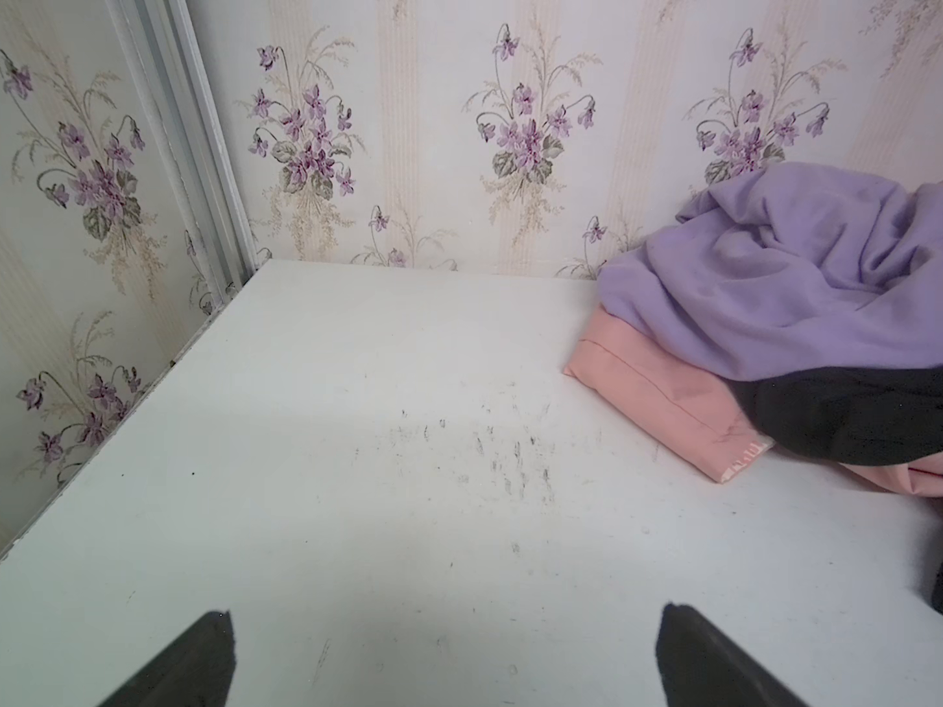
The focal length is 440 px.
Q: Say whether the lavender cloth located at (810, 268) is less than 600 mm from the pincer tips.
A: yep
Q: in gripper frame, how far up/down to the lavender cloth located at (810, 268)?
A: up by 21 mm
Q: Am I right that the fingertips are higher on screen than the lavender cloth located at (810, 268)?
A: nope
